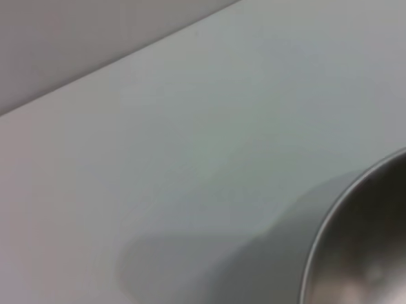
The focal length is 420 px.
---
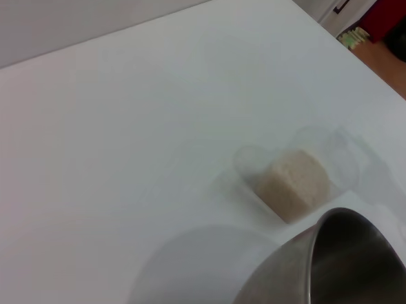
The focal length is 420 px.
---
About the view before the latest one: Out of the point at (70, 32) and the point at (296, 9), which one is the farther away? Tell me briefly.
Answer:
Farther: the point at (296, 9)
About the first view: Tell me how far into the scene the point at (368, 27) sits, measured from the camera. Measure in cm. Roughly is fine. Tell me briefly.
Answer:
It's about 40 centimeters away.
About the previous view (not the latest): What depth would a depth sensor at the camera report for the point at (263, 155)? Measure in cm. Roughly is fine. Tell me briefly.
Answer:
Somewhere near 33 centimeters.
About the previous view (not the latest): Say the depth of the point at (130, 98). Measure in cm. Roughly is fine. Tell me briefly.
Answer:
I'd say 38 centimeters.
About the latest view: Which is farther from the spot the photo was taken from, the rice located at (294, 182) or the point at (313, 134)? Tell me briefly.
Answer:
The point at (313, 134) is deeper.
